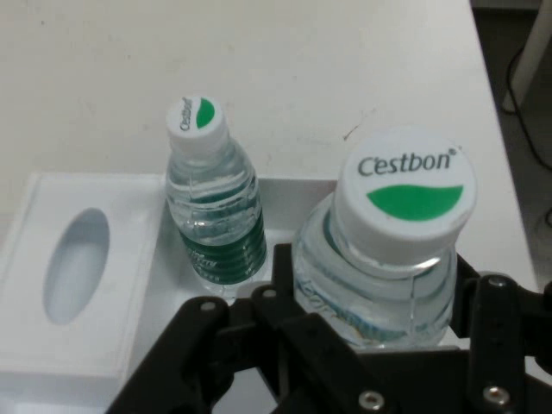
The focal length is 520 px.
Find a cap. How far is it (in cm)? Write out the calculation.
Position in the image: (196, 121)
Opposite edges: (191, 96), (202, 154)
Size in pixels = √((202 − 191)² + (154 − 96)²) = 59 px
True size ≈ 3.2 cm
Depth = focal length × true size ÷ size in pixels = 520 × 3.2 ÷ 59 = 28.2 cm
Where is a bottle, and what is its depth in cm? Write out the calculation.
Position in the image: (213, 198)
Opposite edges: (169, 204), (259, 190)
Size in pixels = √((259 − 169)² + (204 − 190)²) = 91 px
True size ≈ 5.8 cm
Depth = focal length × true size ÷ size in pixels = 520 × 5.8 ÷ 91 = 33.1 cm
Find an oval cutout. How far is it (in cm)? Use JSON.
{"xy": [79, 258], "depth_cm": 44.8}
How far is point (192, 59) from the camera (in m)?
0.58
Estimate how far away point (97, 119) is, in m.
0.54
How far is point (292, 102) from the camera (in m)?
0.54
